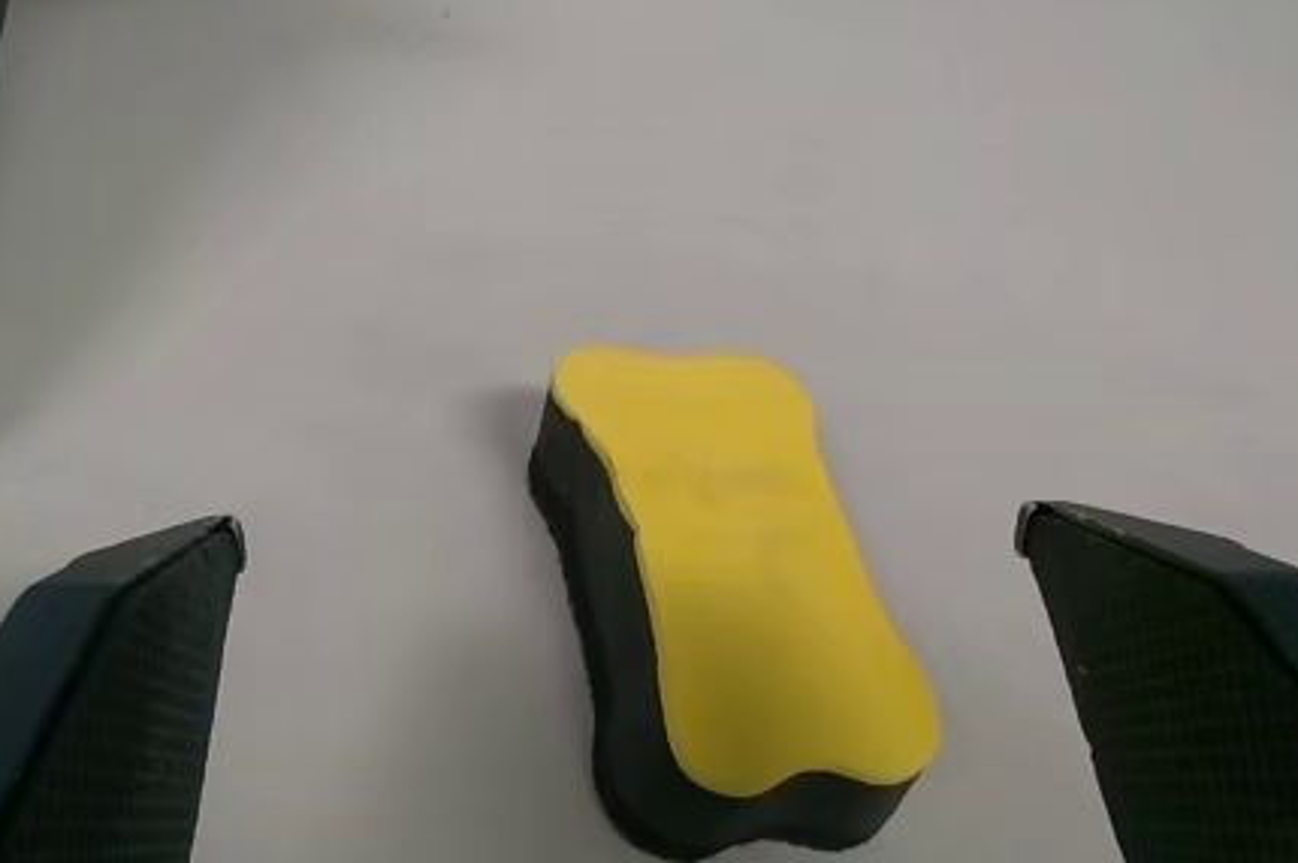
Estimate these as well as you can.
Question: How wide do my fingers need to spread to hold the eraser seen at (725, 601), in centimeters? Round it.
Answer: 4 cm

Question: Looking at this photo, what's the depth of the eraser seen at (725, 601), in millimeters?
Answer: 137 mm

